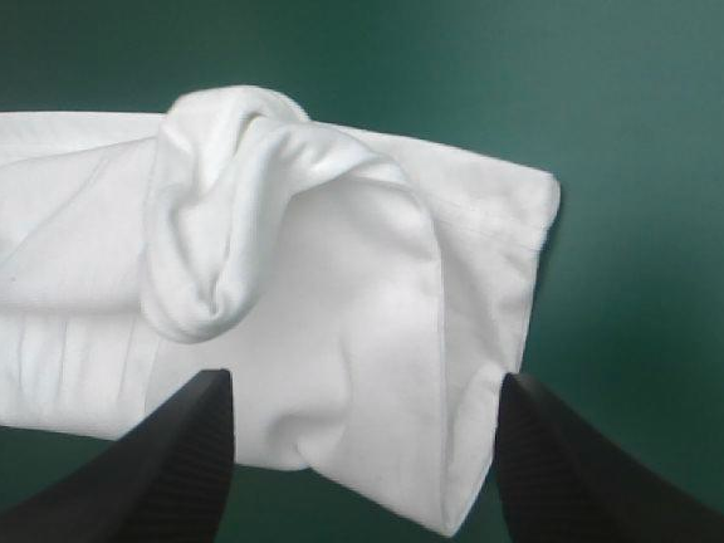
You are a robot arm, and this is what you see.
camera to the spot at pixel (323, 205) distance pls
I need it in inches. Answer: Depth: 8.2 in.
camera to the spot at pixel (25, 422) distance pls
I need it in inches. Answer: Depth: 11.2 in.
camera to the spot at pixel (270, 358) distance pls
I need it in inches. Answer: Depth: 8.8 in.
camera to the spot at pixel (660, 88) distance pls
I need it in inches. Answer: Depth: 7.3 in.
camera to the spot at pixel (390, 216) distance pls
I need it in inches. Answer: Depth: 7.9 in.
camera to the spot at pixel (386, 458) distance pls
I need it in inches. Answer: Depth: 8.0 in.
